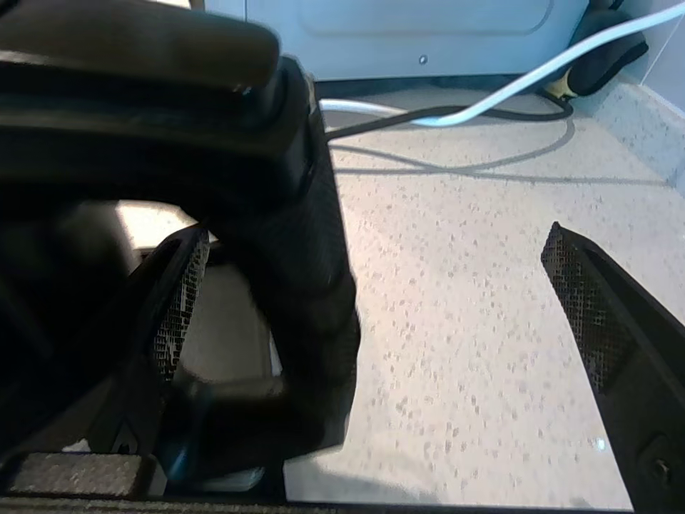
Depth reading at point (432, 345)? Use inches. Say it as you would aloud.
Answer:
Ten inches
Which is farther away in this picture, point (300, 283) or point (651, 123)?
Answer:
Point (651, 123)
Identify the one closer to the camera: point (579, 386) or point (627, 200).
Answer:
Point (579, 386)
how far is point (537, 73) from point (627, 200) in real life
Use inches. Say it as you would aloud.
Answer:
Five inches
Does point (537, 73) lie farther from the camera than point (559, 456)? True or false?
Answer:
True
What's the spatial distance between point (559, 456) and point (651, 123)? Use inches. Say it as you would aloud.
Answer:
Thirteen inches
